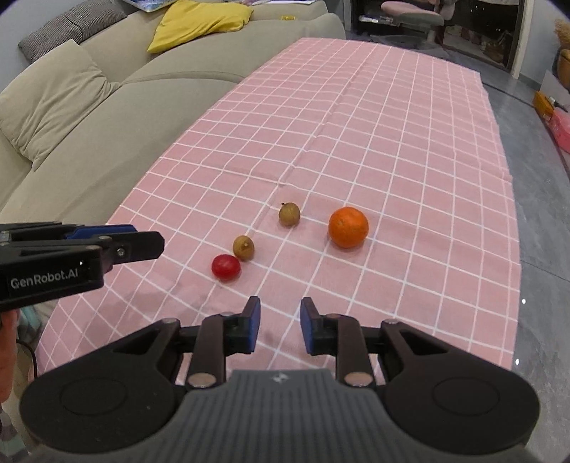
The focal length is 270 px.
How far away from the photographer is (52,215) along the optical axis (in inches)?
15.87

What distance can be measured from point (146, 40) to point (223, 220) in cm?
115.7

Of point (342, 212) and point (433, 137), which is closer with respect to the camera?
point (342, 212)

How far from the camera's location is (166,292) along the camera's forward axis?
11.36 inches

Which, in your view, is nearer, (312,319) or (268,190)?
(312,319)

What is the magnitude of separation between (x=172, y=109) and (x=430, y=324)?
2.136 feet

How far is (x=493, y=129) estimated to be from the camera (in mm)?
383

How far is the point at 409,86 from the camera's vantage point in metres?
0.48

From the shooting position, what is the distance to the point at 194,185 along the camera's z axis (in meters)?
0.38

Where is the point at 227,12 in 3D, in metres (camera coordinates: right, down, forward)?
(-0.241, -1.019, 0.856)

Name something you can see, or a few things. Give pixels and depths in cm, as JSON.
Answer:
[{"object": "beige sofa", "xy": [106, 116], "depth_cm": 58.2}, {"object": "yellow cushion", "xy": [200, 21], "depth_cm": 84.1}, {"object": "red cherry tomato", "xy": [226, 266], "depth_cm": 27.3}]

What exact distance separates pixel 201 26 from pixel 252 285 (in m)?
1.16

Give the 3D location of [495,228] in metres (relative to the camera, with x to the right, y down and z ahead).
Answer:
(0.287, -0.015, 0.273)

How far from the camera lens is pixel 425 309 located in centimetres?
24.1

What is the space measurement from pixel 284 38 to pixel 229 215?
824mm

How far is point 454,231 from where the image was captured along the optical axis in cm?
28.3

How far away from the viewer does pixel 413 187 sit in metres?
0.33

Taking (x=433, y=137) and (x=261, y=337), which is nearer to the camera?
(x=261, y=337)
